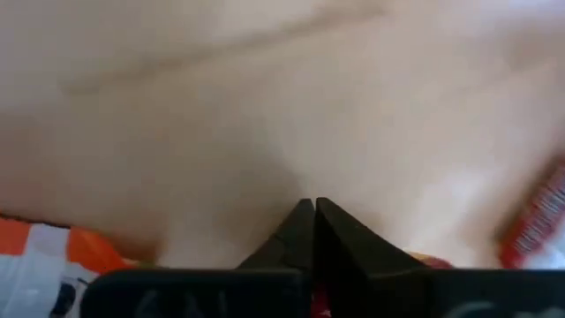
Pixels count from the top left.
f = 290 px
[request] Please report the distance between the lens and the spot at (16, 249). Measure in cm.
[reply] That's 6 cm.
[request] How far is the pale wooden desk at pixel (266, 98) from where the picture was taken (cm)?
[reply] Maybe 9 cm.
[request] Which is further off, the spot at (208, 177) or the spot at (470, 60)?
[reply] The spot at (470, 60).
[request] I need the actual distance from the pale wooden desk at pixel (266, 98) to the spot at (470, 60), not the on-screen one. Measure in cm.
[reply] Roughly 11 cm.
[request] is the spot at (187, 16) nearer to camera compared to the spot at (180, 234)
Return a boolean.
[reply] True
[request] I'd like the distance from the camera to the spot at (401, 193). Measure in cm.
[reply] Roughly 15 cm from the viewpoint.
[request] please estimate depth for the spot at (396, 133)
Measure in cm.
[reply] Its depth is about 13 cm.
